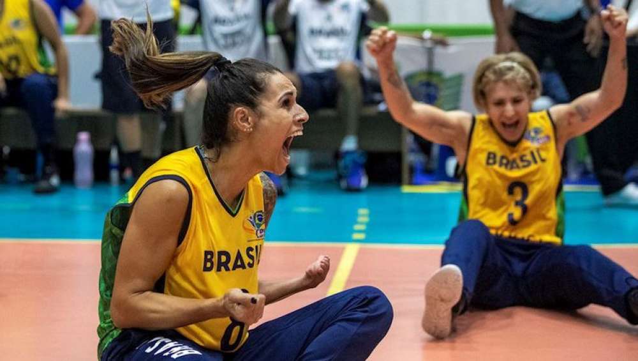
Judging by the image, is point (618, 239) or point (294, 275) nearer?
point (294, 275)

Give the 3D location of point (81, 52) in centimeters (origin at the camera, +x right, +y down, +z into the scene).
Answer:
(-225, -121, 923)

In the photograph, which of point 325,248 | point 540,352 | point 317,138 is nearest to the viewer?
point 540,352

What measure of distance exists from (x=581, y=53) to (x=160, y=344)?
5052mm

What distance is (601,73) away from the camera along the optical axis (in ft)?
22.5

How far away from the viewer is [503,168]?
4.30 metres

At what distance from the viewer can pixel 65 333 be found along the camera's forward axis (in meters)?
3.74

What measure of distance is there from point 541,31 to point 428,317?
375 centimetres

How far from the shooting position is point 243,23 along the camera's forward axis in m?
7.98

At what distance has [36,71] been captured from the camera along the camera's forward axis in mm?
7984

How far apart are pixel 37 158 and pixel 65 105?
1701 mm

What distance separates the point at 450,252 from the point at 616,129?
145 inches

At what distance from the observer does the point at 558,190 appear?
14.1 ft

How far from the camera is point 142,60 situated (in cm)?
261

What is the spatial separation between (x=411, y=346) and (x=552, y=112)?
1.43m

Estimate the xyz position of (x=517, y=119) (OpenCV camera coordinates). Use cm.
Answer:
(87, -27, 429)

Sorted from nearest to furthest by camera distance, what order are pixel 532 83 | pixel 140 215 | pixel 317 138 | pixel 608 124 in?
pixel 140 215
pixel 532 83
pixel 608 124
pixel 317 138

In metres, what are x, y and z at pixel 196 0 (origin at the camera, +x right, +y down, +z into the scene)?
(-1.01, -1.48, 8.05)

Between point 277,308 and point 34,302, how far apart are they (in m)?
1.06

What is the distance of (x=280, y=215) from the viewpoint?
22.3 ft

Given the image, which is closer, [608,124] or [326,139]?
[608,124]

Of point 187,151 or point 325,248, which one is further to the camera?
point 325,248

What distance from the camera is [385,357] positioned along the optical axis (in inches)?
136
